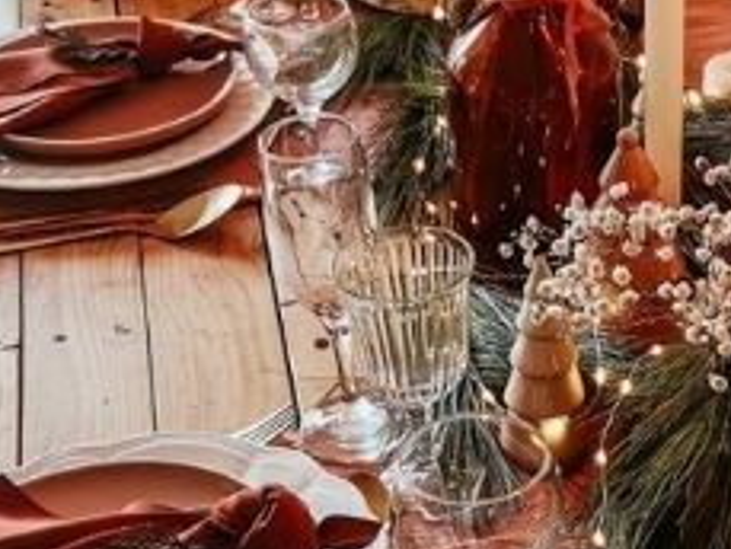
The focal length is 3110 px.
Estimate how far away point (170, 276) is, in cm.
180.2
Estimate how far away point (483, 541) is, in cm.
145.8
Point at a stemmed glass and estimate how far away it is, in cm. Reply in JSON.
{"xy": [311, 256], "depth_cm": 170.3}
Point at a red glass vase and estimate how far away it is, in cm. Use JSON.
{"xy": [528, 97], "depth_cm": 172.2}
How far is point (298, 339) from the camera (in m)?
1.73
